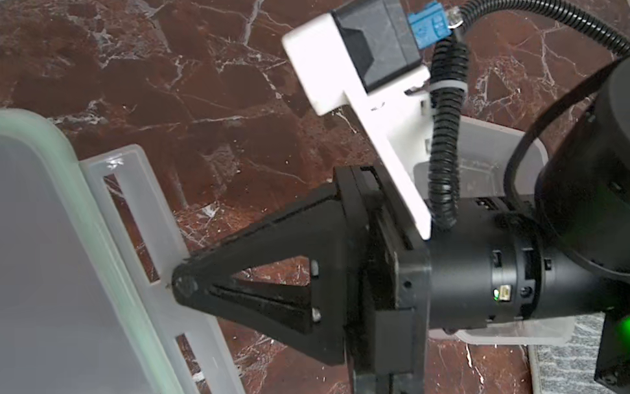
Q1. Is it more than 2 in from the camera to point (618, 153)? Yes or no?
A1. yes

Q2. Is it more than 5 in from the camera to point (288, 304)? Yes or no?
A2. yes

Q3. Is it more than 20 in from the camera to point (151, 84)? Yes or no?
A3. no

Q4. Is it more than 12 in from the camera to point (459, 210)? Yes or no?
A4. no

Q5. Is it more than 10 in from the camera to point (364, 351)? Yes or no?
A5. no

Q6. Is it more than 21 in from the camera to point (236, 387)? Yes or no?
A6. no

